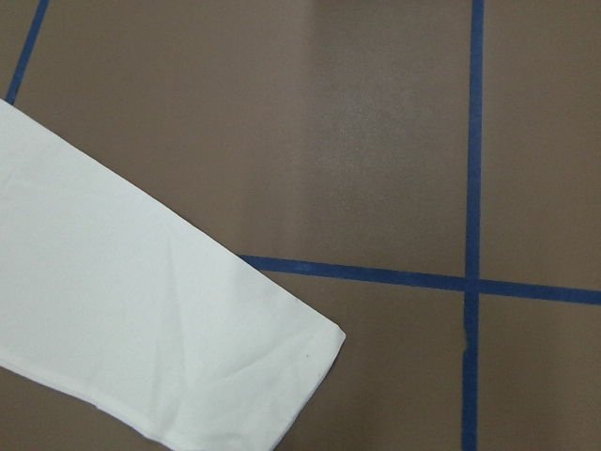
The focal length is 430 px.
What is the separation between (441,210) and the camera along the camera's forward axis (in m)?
0.323

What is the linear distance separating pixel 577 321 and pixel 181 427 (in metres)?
0.280

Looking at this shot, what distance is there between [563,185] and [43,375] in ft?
1.337

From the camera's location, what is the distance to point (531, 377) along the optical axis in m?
0.289

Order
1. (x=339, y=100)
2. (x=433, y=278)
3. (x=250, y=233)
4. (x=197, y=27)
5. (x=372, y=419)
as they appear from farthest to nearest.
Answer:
1. (x=197, y=27)
2. (x=339, y=100)
3. (x=250, y=233)
4. (x=433, y=278)
5. (x=372, y=419)

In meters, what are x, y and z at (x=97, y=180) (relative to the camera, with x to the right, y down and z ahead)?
(-0.167, -0.035, 0.355)

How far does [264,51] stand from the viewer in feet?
1.228

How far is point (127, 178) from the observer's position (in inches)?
13.95

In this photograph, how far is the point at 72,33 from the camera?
15.69 inches

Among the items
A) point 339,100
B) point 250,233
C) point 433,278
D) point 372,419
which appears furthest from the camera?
point 339,100

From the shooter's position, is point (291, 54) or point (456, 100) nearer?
point (456, 100)

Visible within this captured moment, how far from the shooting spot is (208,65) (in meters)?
0.376

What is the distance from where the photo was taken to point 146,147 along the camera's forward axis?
360mm

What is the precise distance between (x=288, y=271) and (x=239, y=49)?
7.85 inches

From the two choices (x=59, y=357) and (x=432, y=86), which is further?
(x=432, y=86)

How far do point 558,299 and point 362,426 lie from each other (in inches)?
6.32

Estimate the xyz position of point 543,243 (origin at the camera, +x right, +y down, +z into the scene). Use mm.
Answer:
(173, 14, 310)

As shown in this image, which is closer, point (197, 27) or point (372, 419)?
point (372, 419)

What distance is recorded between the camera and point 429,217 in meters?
0.323

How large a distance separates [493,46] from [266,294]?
0.271m

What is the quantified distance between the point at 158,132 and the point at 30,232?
0.130 meters

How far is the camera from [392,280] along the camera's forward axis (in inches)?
12.33

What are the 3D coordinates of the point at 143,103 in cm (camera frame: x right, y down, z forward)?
(-13.6, -10.3, 37.2)
